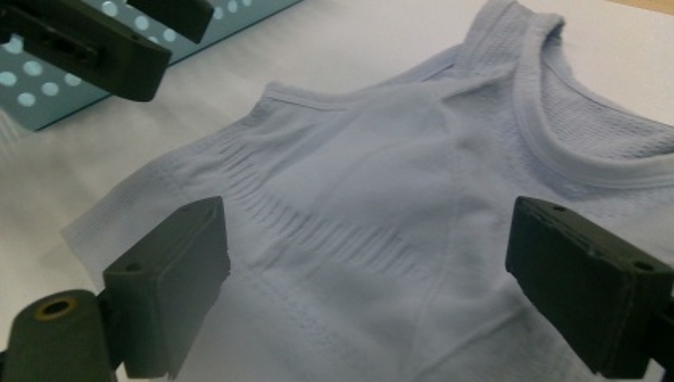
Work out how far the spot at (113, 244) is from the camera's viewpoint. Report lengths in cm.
The estimated depth of the spot at (113, 244) from the camera is 16.7 centimeters.

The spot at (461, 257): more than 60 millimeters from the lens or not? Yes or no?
Yes

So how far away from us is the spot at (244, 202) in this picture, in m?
Looking through the camera, the spot at (244, 202) is about 0.168 meters away.

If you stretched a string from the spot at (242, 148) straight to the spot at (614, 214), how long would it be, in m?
A straight line from the spot at (242, 148) to the spot at (614, 214) would be 0.185 meters long.

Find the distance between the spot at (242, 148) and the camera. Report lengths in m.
The spot at (242, 148) appears at a camera distance of 0.193 meters.

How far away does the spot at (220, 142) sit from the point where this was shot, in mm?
Along the camera's viewing axis, the spot at (220, 142) is 197 millimeters out.

